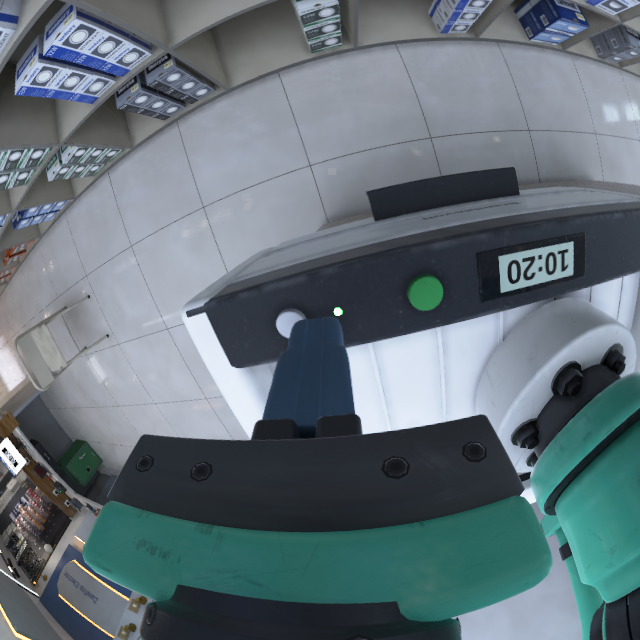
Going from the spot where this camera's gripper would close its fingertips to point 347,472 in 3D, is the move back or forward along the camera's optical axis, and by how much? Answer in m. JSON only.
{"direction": "back", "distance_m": 0.080}

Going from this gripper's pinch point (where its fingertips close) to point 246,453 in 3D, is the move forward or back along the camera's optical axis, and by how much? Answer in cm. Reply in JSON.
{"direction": "back", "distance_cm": 7.4}

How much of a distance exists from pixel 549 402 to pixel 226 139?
5.018ft

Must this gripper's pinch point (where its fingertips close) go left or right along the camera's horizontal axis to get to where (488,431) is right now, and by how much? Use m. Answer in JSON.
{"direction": "right", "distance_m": 0.032}

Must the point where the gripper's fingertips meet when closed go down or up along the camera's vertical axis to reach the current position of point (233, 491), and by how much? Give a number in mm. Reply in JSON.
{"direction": "down", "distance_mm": 22}

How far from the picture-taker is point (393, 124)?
1.05 m

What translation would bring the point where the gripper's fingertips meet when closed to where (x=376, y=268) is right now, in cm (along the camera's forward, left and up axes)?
(0.8, -2.8, 3.2)

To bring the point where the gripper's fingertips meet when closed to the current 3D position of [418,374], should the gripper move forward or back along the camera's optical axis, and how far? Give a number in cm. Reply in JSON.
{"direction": "forward", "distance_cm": 6.7}

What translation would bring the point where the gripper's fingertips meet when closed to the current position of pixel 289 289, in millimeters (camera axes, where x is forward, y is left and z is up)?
(17, 15, 22)

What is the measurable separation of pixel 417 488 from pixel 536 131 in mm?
1769

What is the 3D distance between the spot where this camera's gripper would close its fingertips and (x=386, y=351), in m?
0.08

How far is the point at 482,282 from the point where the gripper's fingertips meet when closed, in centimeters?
8.8

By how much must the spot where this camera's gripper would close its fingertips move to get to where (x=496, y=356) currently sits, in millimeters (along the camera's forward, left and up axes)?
(46, -124, -19)

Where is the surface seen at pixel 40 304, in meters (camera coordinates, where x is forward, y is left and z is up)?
(1.767, 2.786, 0.155)

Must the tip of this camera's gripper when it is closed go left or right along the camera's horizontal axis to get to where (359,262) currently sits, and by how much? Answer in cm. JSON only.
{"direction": "right", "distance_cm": 1.9}

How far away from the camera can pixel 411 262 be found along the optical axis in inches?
4.96

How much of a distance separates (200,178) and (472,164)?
1388mm

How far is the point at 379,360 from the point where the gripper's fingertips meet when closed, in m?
0.08

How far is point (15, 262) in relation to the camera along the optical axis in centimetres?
147.4

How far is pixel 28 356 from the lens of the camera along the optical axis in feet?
3.43
